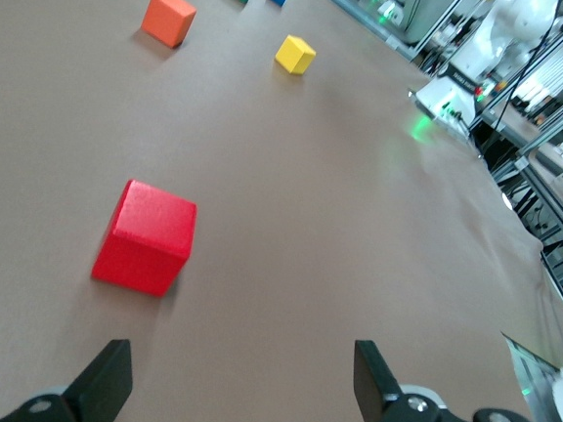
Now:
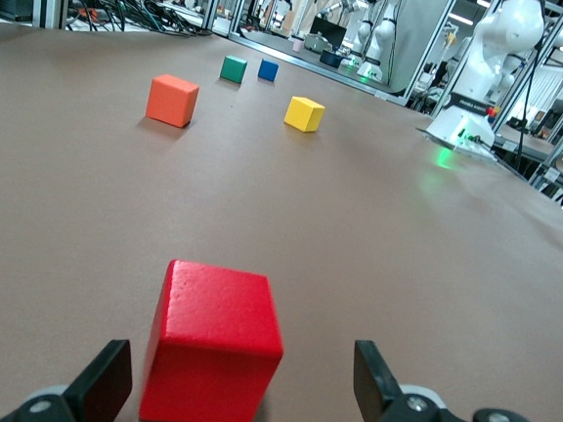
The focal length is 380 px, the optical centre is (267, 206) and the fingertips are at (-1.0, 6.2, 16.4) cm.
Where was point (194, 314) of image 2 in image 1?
[136, 220]
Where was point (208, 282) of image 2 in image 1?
[152, 201]
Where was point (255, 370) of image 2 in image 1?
[169, 263]
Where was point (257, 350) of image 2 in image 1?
[172, 251]
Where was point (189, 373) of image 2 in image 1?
[126, 255]
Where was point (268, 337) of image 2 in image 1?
[182, 245]
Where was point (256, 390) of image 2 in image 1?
[168, 275]
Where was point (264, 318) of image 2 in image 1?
[183, 233]
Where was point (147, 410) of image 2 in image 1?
[96, 272]
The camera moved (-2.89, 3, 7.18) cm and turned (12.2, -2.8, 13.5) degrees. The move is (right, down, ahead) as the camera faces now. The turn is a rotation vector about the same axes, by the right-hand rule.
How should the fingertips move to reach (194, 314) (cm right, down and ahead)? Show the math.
Match in image 1: (136, 220)
Lens distortion: small
With the camera's turn undone = (136, 220) rotated by (-12.2, 2.8, -13.5) degrees = (168, 331)
Shift in x = 168 − 194 = -26 px
Pixels from centre = 168 − 267 = -99 px
Depth = (focal length × move right − pixels from centre × move ahead) / shift = (380 × (-2.89) − (-99) × 7.18) / (-26) = (-1098.2 − (-710.82)) / (-26) = -387.38 / (-26) = 14.9 cm
Right of the camera = (x − centre x) × depth / focal length = (194 − 267) × 14.9 / 380 = -2.9 cm
Down from the camera = (y − centre y) × depth / focal length = (314 − 206) × 14.9 / 380 = 4.2 cm
Offset = (right, down, depth) − fingertips = (-2.9, 4.2, 14.9) − (-1.0, 6.2, 16.4) = (-1.9, -2.0, -1.5) cm
Between the fingers? no
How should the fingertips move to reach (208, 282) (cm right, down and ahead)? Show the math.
Match in image 1: (152, 201)
Lens distortion: small
With the camera's turn undone = (152, 201) rotated by (-12.2, 2.8, -13.5) degrees = (181, 307)
Shift in x = 181 − 208 = -27 px
Pixels from centre = 181 − 267 = -86 px
Depth = (focal length × move right − pixels from centre × move ahead) / shift = (380 × (-2.89) − (-86) × 7.18) / (-27) = (-1098.2 − (-617.48)) / (-27) = -480.72 / (-27) = 17.8 cm
Right of the camera = (x − centre x) × depth / focal length = (208 − 267) × 17.8 / 380 = -2.8 cm
Down from the camera = (y − centre y) × depth / focal length = (282 − 206) × 17.8 / 380 = 3.6 cm
Offset = (right, down, depth) − fingertips = (-2.8, 3.6, 17.8) − (-1.0, 6.2, 16.4) = (-1.8, -2.6, 1.4) cm
Between the fingers? no
